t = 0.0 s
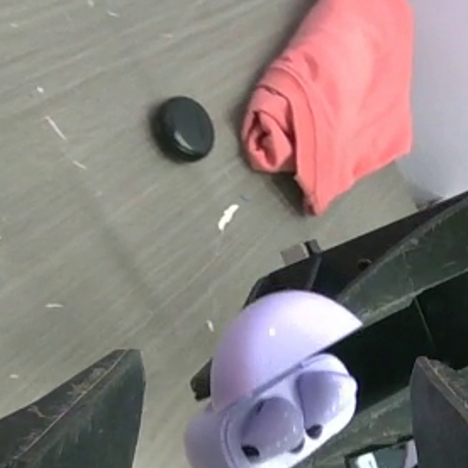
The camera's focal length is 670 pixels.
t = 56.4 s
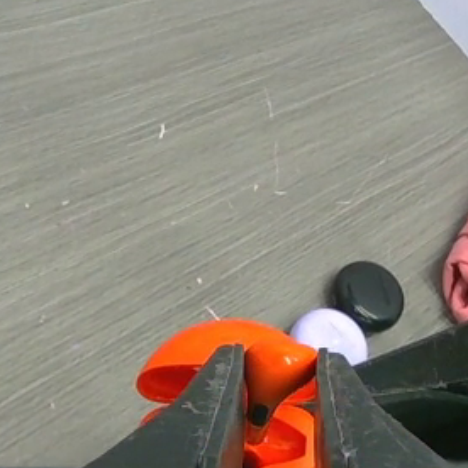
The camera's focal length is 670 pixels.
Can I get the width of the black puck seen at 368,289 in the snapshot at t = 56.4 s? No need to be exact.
49 mm
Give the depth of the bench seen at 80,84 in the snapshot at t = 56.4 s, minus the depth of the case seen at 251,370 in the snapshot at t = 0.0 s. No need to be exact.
287 mm
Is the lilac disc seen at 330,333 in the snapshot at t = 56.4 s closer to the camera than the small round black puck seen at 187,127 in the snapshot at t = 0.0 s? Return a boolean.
True
